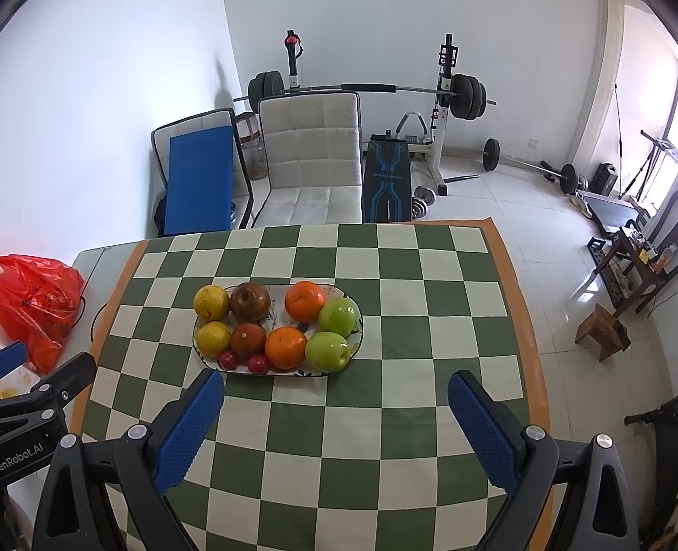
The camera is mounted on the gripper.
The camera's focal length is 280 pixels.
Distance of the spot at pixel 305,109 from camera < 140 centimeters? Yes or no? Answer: Yes
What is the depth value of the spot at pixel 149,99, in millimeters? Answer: That's 837 millimeters.
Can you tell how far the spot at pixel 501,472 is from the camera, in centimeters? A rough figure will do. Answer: The camera is 6 centimeters from the spot at pixel 501,472.
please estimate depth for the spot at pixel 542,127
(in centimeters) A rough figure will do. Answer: It's roughly 173 centimeters from the lens.
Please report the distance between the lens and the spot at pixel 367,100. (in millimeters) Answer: The spot at pixel 367,100 sits about 1789 millimeters away.
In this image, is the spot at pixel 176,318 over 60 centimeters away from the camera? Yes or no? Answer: No
